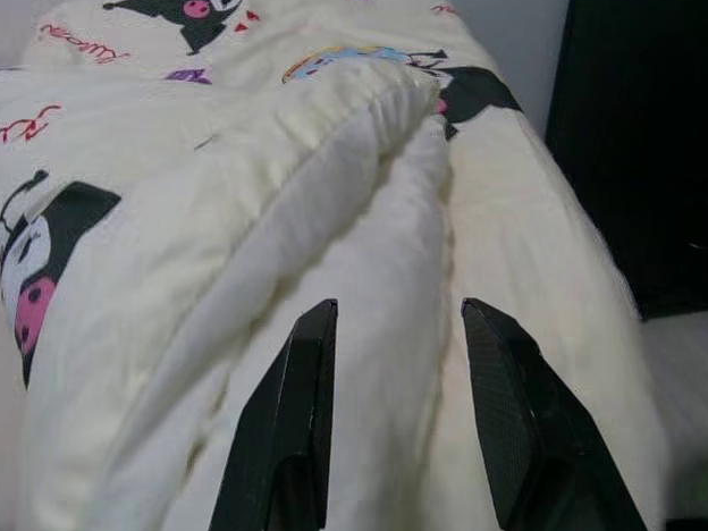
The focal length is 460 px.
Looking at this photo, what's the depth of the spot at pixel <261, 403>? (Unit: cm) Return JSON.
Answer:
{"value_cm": 7.8}
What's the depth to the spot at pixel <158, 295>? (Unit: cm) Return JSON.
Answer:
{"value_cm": 17.6}
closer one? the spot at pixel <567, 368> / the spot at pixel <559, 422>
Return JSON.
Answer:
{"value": "spot at pixel <559, 422>"}
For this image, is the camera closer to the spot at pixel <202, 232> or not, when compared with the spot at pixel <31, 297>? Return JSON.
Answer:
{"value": true}
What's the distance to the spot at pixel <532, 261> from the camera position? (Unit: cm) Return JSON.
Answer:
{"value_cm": 27.2}
